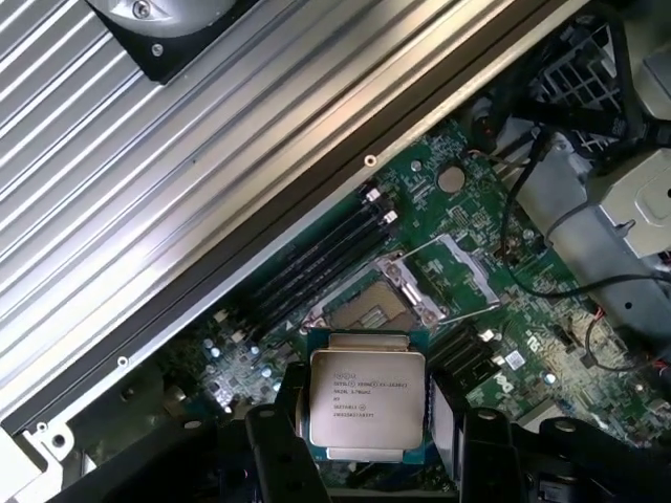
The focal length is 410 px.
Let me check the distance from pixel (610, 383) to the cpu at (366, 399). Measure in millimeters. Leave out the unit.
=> 282
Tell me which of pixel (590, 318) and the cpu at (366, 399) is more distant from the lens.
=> pixel (590, 318)
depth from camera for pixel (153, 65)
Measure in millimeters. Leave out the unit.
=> 327
